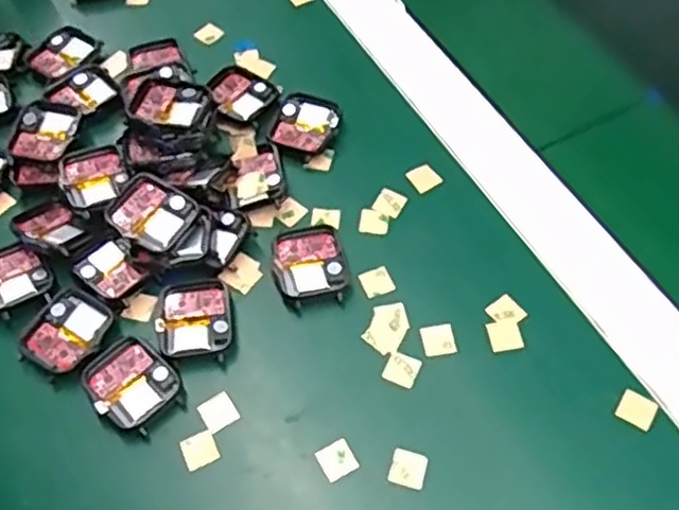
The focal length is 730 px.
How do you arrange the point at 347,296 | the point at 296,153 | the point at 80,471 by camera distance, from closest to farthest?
the point at 80,471, the point at 347,296, the point at 296,153

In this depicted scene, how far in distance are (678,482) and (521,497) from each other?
0.071 m

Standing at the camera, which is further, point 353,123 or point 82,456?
point 353,123

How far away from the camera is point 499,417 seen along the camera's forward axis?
0.350 metres

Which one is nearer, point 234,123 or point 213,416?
point 213,416

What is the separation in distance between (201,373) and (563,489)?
178 mm

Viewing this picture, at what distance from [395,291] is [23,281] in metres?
0.197

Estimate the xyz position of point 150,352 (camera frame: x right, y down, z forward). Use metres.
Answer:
(-0.094, 0.049, 0.362)

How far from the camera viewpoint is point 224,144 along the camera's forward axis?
0.432 m

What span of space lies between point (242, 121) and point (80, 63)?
119mm

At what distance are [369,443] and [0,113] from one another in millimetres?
305

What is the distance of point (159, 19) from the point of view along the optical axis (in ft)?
1.659

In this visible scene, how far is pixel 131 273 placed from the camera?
389 mm

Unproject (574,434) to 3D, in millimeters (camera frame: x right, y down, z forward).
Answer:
(110, 84, 346)

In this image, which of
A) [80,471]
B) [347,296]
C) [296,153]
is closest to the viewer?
[80,471]

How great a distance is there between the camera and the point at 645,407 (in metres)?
0.350

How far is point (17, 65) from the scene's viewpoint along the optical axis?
1.555 feet

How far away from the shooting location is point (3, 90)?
460mm

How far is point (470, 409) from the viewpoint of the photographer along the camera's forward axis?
35.1cm

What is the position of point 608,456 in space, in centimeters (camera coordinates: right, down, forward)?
(12.3, 9.3, 34.1)

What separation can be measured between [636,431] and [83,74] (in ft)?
1.241

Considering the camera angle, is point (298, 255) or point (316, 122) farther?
point (316, 122)

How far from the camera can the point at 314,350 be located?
370mm
